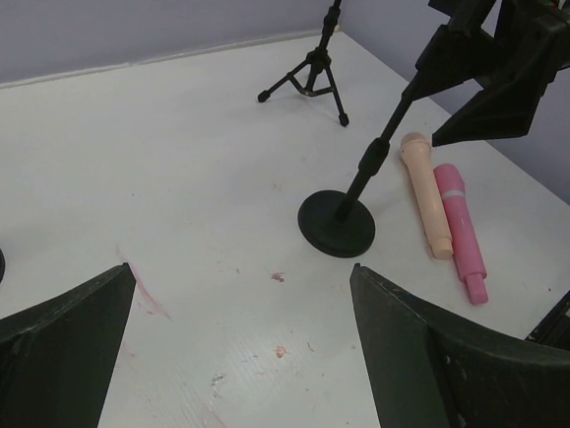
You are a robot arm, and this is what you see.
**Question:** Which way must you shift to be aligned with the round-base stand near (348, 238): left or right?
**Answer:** right

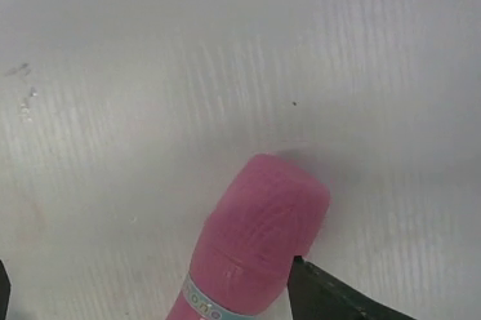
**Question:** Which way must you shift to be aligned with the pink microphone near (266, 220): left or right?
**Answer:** right

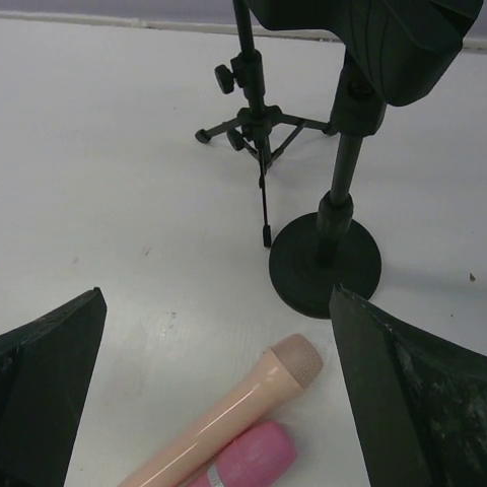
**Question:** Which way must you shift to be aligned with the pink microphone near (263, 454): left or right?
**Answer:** right

